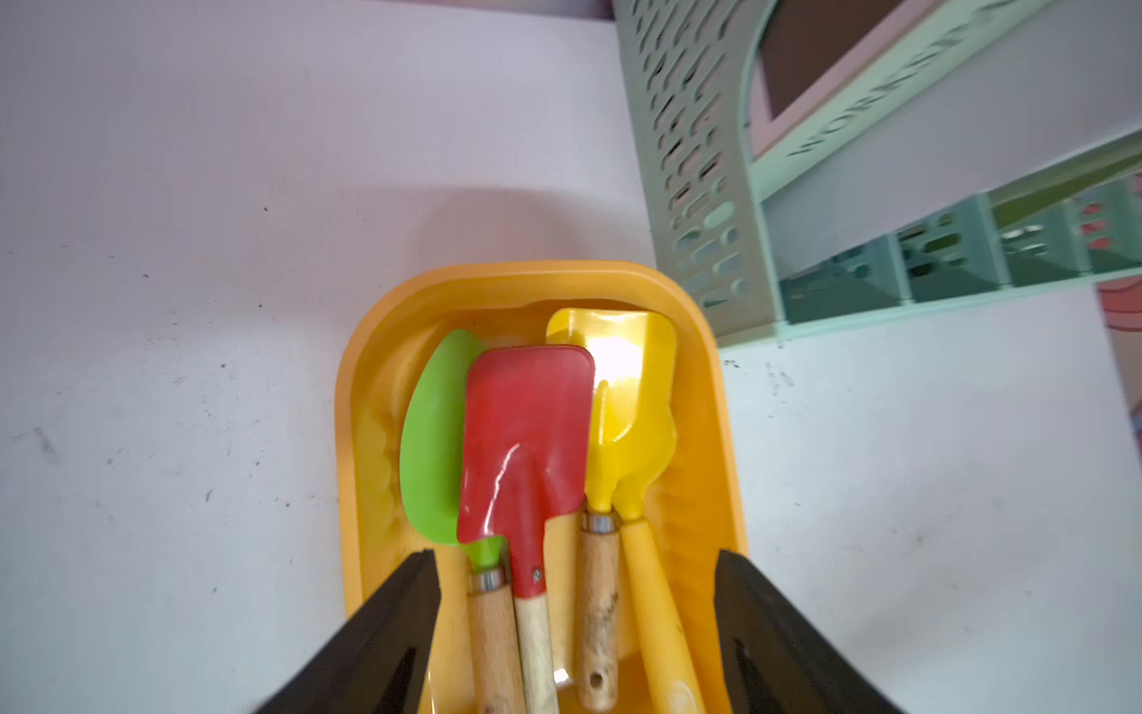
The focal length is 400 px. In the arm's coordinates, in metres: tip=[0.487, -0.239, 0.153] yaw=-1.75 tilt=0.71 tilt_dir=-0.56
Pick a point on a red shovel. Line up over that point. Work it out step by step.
Red shovel: pixel (525, 433)
Spot straight below the gripper: (510, 503)
Error right in the picture ≈ 0.005 m
Error up in the picture ≈ 0.030 m
Picture right, in the arm's axes = (cos(yaw), sin(yaw)) = (cos(-1.75), sin(-1.75)) = (-0.178, -0.984)
Picture up, in the arm's axes = (-sin(yaw), cos(yaw)) = (0.984, -0.178)
Move = error right * picture right + error up * picture up = 0.005 * (-0.178, -0.984) + 0.030 * (0.984, -0.178) = (0.029, -0.010) m
Target = tip + move = (0.487, -0.239) + (0.029, -0.010) = (0.516, -0.249) m
Distance to move = sqrt(0.029^2 + (-0.010)^2) = 0.031 m
Lined up before moving (within 0.02 m)? 0.031 >= 0.02, so no
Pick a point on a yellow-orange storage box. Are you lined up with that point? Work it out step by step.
Yellow-orange storage box: pixel (525, 275)
Spot straight below the gripper: (510, 503)
Error right in the picture ≈ -0.001 m
Error up in the picture ≈ 0.092 m
Picture right, in the arm's axes = (cos(yaw), sin(yaw)) = (cos(-1.75), sin(-1.75)) = (-0.178, -0.984)
Picture up, in the arm's axes = (-sin(yaw), cos(yaw)) = (0.984, -0.178)
Move = error right * picture right + error up * picture up = -0.001 * (-0.178, -0.984) + 0.092 * (0.984, -0.178) = (0.091, -0.015) m
Target = tip + move = (0.487, -0.239) + (0.091, -0.015) = (0.578, -0.254) m
Distance to move = sqrt(0.091^2 + (-0.015)^2) = 0.092 m
Lined up (within 0.02 m)? 0.092 >= 0.02, so no
